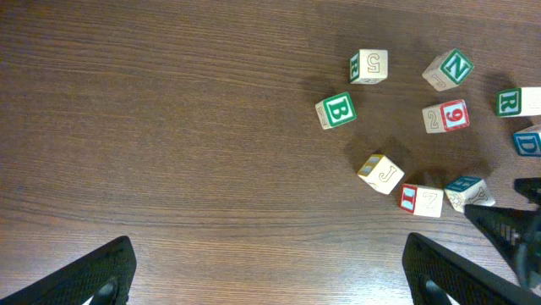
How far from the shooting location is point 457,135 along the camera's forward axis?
32.7cm

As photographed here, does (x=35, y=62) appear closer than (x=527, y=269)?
No

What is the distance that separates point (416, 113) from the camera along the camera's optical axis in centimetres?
32.3

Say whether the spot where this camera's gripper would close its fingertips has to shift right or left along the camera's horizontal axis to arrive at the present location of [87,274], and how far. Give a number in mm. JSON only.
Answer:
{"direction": "left", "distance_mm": 47}

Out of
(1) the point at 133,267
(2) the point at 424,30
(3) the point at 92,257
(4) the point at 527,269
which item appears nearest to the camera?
(3) the point at 92,257

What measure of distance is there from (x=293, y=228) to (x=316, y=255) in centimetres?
4.2

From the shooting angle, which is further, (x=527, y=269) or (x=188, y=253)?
(x=188, y=253)

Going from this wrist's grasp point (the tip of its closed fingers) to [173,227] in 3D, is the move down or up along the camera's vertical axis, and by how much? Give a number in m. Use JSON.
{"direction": "down", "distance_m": 0.049}

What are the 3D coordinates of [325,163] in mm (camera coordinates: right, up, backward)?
(62, -11, -316)

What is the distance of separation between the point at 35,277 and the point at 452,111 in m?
0.485

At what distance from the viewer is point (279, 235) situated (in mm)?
313

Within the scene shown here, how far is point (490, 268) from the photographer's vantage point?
0.333 metres

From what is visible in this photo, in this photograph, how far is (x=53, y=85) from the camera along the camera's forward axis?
0.293 meters

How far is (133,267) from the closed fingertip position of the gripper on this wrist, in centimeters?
4.8

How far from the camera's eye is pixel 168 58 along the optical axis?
0.988 ft

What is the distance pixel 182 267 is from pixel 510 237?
1.084 ft

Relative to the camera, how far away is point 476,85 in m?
0.328

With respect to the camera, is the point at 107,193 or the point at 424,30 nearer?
the point at 107,193

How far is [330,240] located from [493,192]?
0.210 metres

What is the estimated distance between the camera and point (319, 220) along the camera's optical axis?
317mm

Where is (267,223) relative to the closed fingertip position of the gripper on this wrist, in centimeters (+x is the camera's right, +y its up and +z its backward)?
(-0.3, -4.6, -21.7)

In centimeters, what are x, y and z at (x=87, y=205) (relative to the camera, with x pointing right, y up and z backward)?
(-20.1, -5.7, -29.7)

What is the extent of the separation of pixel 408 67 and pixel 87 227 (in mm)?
407

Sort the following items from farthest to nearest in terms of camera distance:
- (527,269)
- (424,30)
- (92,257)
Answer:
(424,30) → (527,269) → (92,257)

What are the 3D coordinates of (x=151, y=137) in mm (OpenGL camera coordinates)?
(-132, 17, -301)

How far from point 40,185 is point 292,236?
0.922 feet

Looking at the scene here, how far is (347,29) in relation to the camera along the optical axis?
31.5cm
